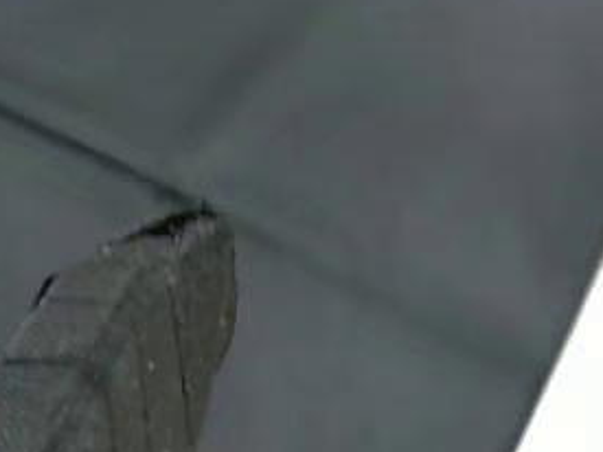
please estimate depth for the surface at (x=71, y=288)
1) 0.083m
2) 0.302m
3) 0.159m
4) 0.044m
1)
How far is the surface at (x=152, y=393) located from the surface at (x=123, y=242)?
0.018m
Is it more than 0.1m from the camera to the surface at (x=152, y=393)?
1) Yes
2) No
2)
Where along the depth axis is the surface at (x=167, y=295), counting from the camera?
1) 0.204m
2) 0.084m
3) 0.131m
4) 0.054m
2)
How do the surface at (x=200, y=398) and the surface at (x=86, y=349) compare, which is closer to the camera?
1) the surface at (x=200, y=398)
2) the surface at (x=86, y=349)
2)
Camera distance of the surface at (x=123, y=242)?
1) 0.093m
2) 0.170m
1)
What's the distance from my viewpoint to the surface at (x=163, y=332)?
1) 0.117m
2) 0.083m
2)
